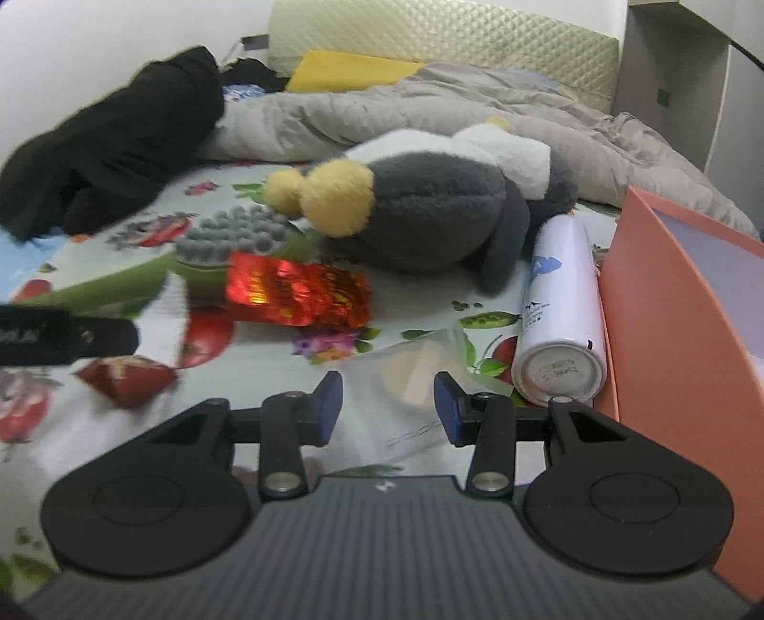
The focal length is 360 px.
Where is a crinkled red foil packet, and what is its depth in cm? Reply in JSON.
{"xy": [266, 289], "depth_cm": 23.5}
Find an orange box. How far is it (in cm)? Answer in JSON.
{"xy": [680, 278], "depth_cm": 12.9}
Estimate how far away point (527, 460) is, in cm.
16.2
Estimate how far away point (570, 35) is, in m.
1.231
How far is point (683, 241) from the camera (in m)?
0.217
